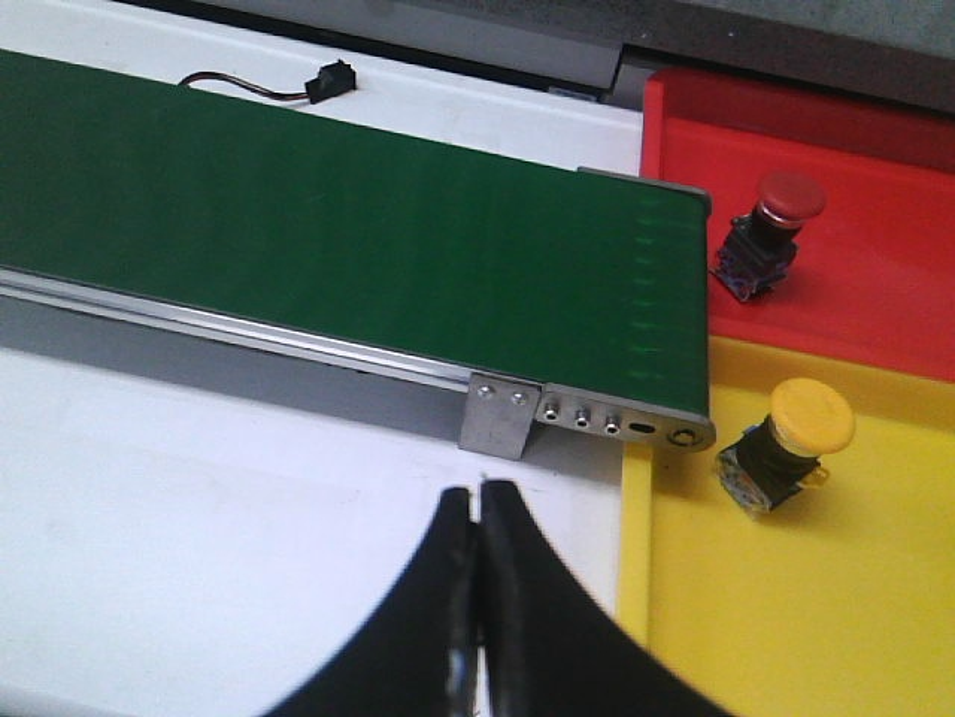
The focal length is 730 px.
The yellow tray at 813,608 would end up on which side, right or left, if the picture were turned through 180°?
A. right
B. left
B. left
Suppose the photo fades out column by column, beginning on the right. Is the red-capped button at 791,194 gone before the middle of the picture?
A. no
B. yes
B. yes
